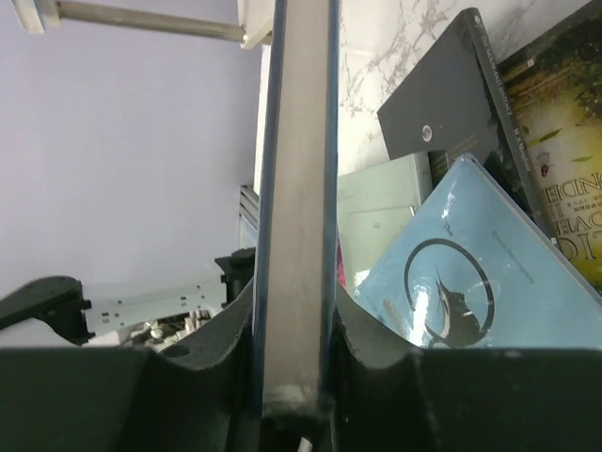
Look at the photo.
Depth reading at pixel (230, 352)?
7 centimetres.
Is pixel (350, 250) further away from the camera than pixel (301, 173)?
Yep.
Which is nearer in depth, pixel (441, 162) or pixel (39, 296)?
Pixel (441, 162).
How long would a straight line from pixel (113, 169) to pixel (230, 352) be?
79 centimetres.
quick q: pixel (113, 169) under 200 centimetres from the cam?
Yep.
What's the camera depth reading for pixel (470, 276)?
28 centimetres.
